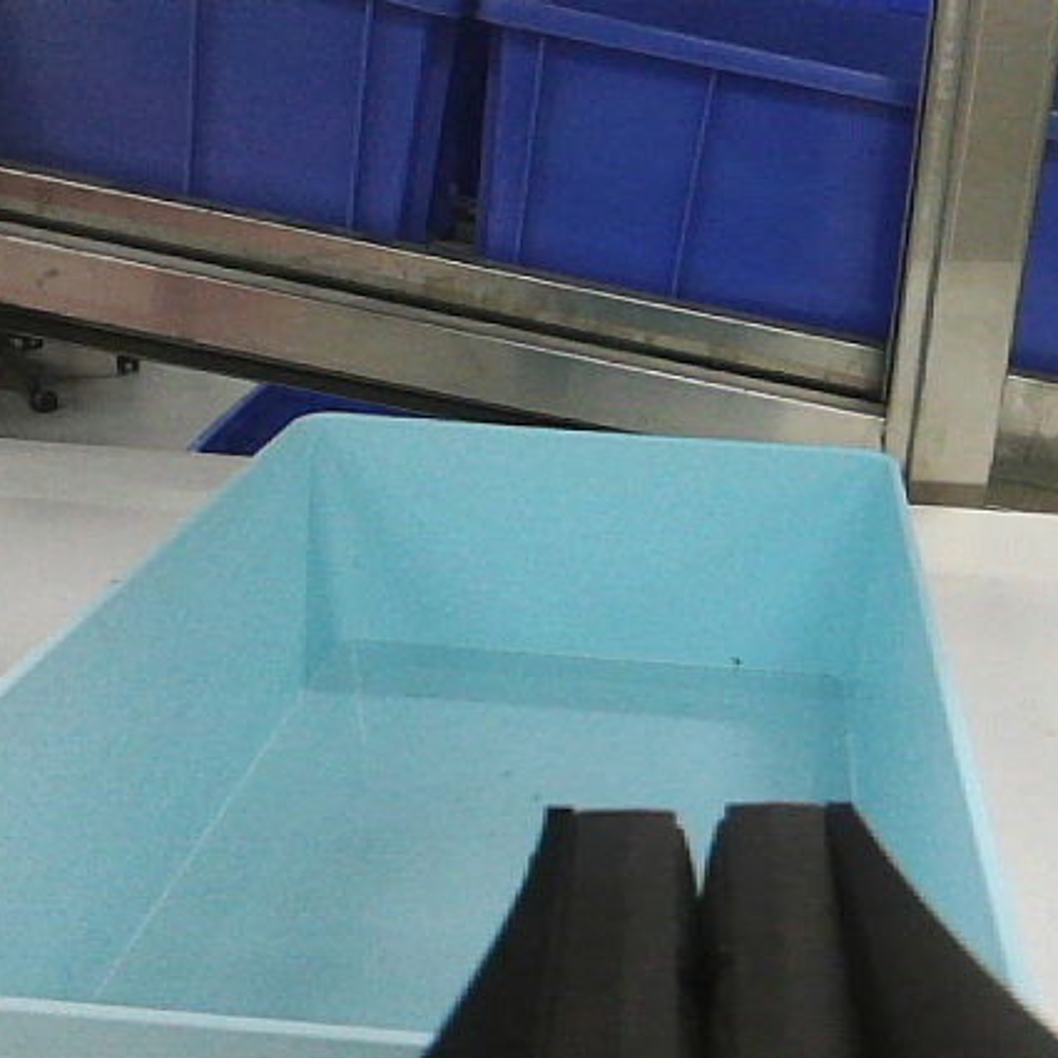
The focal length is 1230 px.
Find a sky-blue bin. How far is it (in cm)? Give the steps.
Pixel: (703, 150)
Edge pixels: (485, 126), (908, 176)
Span in pixels = √((908 - 485)² + (176 - 126)²) = 426 px
True span ≈ 24.4 cm
Depth = focal length · true span / span in pixels = 1230 · 24.4 / 426 = 70.5 cm
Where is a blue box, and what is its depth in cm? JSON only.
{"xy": [299, 110], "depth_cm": 71.3}
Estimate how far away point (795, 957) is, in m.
0.087
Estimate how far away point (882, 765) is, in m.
0.401
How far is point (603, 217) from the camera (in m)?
0.725
